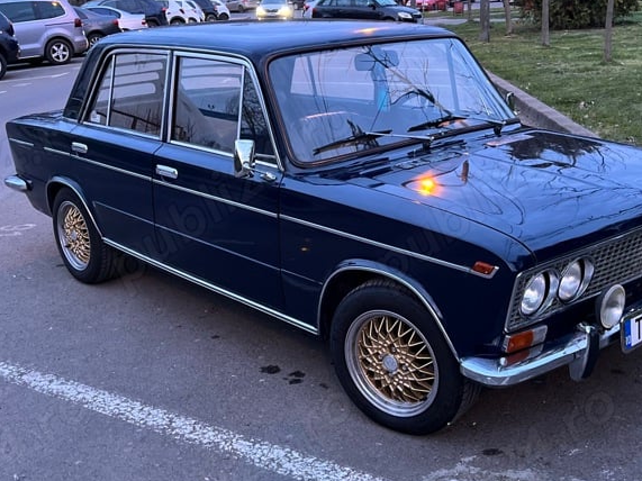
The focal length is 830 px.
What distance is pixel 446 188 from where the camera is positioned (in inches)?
138

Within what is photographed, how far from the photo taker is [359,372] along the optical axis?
12.3ft

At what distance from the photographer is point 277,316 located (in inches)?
162

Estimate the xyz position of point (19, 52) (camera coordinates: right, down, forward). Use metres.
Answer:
(-7.61, -4.77, 21.15)

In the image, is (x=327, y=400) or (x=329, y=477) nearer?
(x=329, y=477)

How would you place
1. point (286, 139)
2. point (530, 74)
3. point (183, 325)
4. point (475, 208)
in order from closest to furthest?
point (475, 208)
point (286, 139)
point (183, 325)
point (530, 74)

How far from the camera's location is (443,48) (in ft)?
15.4

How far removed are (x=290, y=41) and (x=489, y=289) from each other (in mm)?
1892

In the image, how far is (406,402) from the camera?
3652mm

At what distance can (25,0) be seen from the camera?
21780 mm

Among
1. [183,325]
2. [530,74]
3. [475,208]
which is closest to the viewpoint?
[475,208]

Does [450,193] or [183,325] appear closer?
[450,193]

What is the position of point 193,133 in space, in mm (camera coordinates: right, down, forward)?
(-689, -586, 4519)

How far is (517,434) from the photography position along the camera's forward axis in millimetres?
3579

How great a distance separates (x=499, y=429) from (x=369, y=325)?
73cm

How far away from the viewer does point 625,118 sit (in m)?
9.18

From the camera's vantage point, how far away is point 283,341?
4.67 meters

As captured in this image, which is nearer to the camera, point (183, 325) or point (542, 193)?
point (542, 193)

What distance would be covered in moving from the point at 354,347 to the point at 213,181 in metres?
1.18

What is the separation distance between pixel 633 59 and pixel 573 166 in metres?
12.1

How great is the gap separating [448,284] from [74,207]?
3299 millimetres

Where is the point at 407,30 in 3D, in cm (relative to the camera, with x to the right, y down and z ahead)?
(50, -120, 469)

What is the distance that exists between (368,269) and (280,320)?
32.1 inches
